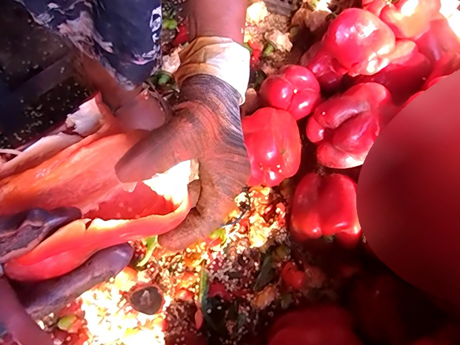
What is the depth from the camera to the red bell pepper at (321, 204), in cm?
40.9
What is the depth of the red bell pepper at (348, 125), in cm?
43.0
